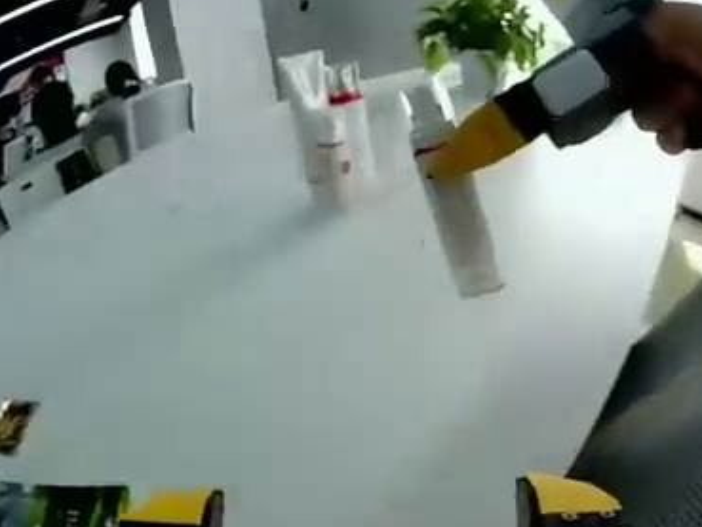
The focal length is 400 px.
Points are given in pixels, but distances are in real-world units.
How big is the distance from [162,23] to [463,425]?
3.11 meters

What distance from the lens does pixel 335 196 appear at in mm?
462

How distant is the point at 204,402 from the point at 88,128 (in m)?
2.07

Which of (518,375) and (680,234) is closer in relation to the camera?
(518,375)

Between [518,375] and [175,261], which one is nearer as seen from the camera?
[518,375]

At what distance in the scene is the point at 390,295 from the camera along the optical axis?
1.066 feet

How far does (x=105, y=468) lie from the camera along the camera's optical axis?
21.3 centimetres

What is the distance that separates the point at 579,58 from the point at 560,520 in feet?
0.56

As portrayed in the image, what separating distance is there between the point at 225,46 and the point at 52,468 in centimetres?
298.5

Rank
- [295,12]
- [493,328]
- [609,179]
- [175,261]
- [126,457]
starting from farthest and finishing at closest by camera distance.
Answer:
[295,12] → [609,179] → [175,261] → [493,328] → [126,457]

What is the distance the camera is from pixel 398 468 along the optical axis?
0.20 m

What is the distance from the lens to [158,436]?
0.23 meters

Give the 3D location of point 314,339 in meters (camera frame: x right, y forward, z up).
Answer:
(-0.027, 0.295, -0.056)

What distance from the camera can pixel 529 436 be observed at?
199 millimetres

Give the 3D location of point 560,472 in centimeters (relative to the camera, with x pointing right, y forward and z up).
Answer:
(11.3, 17.5, -11.1)

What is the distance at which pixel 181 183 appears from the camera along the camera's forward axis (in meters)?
0.68

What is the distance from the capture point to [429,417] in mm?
223

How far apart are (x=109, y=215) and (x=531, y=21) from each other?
3.804ft

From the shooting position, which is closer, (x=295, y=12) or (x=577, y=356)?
(x=577, y=356)

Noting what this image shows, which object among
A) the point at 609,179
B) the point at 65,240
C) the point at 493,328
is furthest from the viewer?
the point at 65,240

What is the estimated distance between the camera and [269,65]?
2857 mm

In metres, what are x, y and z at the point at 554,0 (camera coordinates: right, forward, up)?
(0.106, 0.163, 0.145)

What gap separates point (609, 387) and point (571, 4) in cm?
22.9
